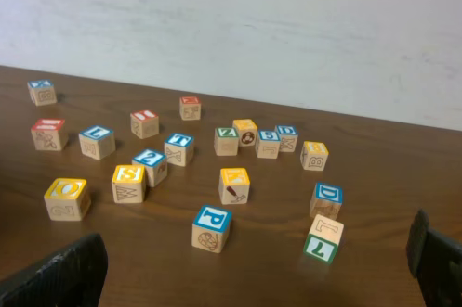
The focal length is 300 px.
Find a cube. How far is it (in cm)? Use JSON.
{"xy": [214, 217], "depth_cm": 28.7}
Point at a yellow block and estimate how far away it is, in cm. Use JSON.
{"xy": [65, 189], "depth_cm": 28.9}
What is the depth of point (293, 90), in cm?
60.4
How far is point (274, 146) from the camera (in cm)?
43.1
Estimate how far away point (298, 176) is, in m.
0.417
